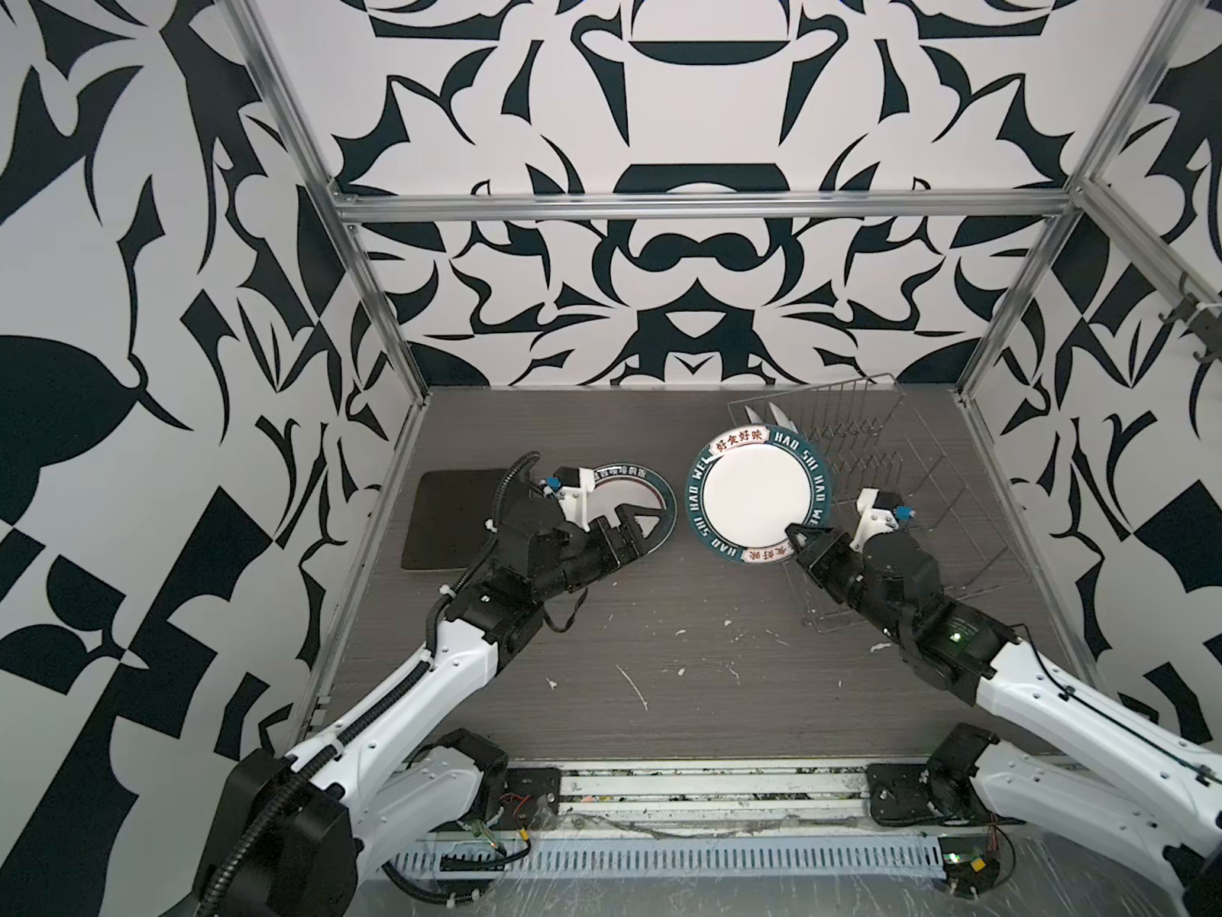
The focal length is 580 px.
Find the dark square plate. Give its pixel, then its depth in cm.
(432, 493), 104.9 cm
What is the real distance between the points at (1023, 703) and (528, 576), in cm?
48.0
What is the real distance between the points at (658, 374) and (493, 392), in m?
0.37
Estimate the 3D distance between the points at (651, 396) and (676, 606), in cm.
50.4
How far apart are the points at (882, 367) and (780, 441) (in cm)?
56.3
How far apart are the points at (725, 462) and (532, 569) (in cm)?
33.1
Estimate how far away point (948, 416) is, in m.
1.24
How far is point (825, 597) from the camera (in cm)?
71.5
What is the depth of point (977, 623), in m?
0.57
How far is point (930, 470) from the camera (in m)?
1.01
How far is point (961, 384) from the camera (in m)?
1.28
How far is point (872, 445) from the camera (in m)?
1.10
